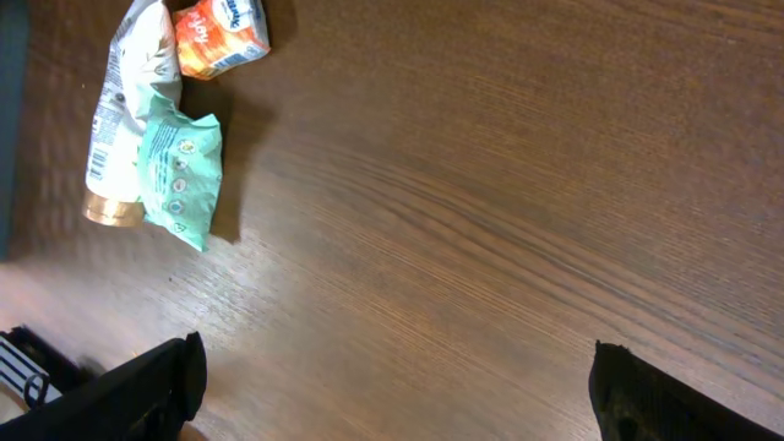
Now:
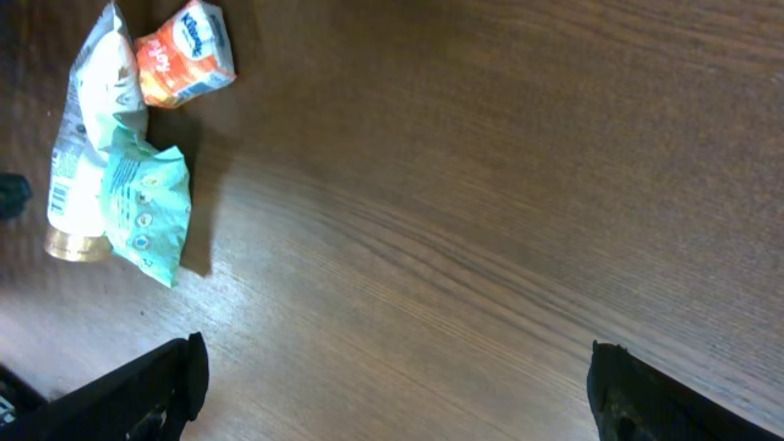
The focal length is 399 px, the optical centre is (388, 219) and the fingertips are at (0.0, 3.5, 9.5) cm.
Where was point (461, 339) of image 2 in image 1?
[483, 301]
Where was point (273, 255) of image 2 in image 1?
[301, 221]
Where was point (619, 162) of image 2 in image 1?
[639, 130]
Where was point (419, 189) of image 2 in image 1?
[445, 156]
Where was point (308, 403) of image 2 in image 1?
[331, 365]
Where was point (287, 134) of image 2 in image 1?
[317, 104]
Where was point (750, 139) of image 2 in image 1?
[765, 107]
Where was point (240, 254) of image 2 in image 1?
[269, 220]
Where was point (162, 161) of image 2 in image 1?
[199, 127]
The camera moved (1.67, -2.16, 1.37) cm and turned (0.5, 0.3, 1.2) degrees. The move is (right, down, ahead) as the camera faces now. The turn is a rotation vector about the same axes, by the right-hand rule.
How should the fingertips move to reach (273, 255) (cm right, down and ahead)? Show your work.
Match in image 1: (301, 221)
Lens distortion: small
Without the rotation = (301, 221) rotated by (-0.5, -0.3, -1.2) degrees = (299, 226)
Disparity in y = 226 − 255 = -29 px
Pixels from centre = 226 − 219 = 7 px
Depth = (focal length × move down − pixels from centre × move ahead) ÷ disparity = (399 × (-2.16) − 7 × 1.37) ÷ (-29) = (-861.84 − 9.59) ÷ (-29) = -871.43 ÷ (-29) = 30.0 cm
Right of the camera = (x − centre x) × depth ÷ focal length = (273 − 388) × 30.0 ÷ 399 = -8.6 cm
Down from the camera = (y − centre y) × depth ÷ focal length = (255 − 219) × 30.0 ÷ 399 = 2.7 cm
From the fingertips = (right, down, depth) − fingertips = (-8.6, 2.7, 30.0) − (0.0, 3.5, 9.5) = (-8.6, -0.8, 20.5) cm
Would the fingertips close on that exact spot? no
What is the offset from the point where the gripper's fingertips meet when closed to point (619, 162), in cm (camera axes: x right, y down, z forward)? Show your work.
Match in image 1: (639, 130)
Lens distortion: small
Without the rotation = (639, 130) rotated by (-0.5, -0.3, -1.2) degrees = (634, 129)
Disparity in y = 129 − 162 = -33 px
Pixels from centre = 129 − 219 = -90 px
Depth = (focal length × move down − pixels from centre × move ahead) ÷ disparity = (399 × (-2.16) − (-90) × 1.37) ÷ (-33) = (-861.84 − (-123.3)) ÷ (-33) = -738.54 ÷ (-33) = 22.4 cm
Right of the camera = (x − centre x) × depth ÷ focal length = (619 − 388) × 22.4 ÷ 399 = 13.0 cm
Down from the camera = (y − centre y) × depth ÷ focal length = (162 − 219) × 22.4 ÷ 399 = -3.2 cm
From the fingertips = (right, down, depth) − fingertips = (13.0, -3.2, 22.4) − (0.0, 3.5, 9.5) = (13.0, -6.7, 12.9) cm
Would the fingertips close on that exact spot? no
